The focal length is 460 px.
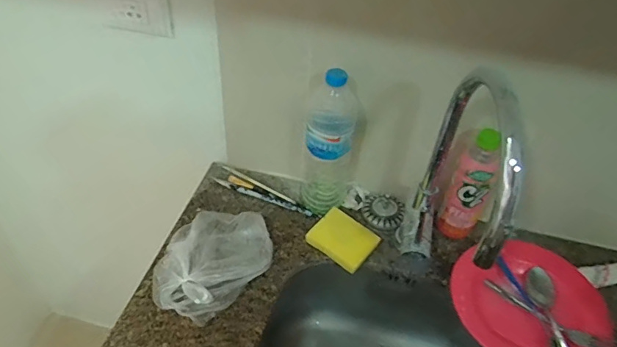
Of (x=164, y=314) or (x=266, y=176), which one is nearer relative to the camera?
(x=164, y=314)

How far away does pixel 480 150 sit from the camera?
2.266ft

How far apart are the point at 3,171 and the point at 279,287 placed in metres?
0.846

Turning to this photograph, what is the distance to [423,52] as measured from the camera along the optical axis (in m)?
0.647

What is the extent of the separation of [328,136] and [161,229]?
0.758m

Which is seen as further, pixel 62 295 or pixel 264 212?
pixel 62 295

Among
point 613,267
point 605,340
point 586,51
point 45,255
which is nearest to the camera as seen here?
point 586,51

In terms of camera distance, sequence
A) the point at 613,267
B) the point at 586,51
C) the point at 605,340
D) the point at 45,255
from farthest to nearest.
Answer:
the point at 45,255, the point at 613,267, the point at 605,340, the point at 586,51

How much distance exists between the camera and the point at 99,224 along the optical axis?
1272 millimetres

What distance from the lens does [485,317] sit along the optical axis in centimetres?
66.8

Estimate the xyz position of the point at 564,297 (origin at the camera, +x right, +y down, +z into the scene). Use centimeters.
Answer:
(37.5, 18.2, 68.8)

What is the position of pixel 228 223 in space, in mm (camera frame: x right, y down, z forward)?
(-135, 83, 772)

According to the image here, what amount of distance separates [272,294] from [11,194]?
34.78 inches

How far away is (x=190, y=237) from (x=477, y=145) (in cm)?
46.6

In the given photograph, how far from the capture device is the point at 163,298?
668mm

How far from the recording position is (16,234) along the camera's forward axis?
129.4cm

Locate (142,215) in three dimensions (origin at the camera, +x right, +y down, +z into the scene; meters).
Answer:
(-0.451, 0.112, 1.234)

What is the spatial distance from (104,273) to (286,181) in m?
0.853

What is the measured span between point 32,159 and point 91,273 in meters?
0.463

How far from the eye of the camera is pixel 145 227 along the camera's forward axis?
128.3 cm

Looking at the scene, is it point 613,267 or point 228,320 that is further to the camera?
point 613,267

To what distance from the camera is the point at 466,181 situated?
70.1cm

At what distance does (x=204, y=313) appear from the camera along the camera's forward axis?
0.641 m
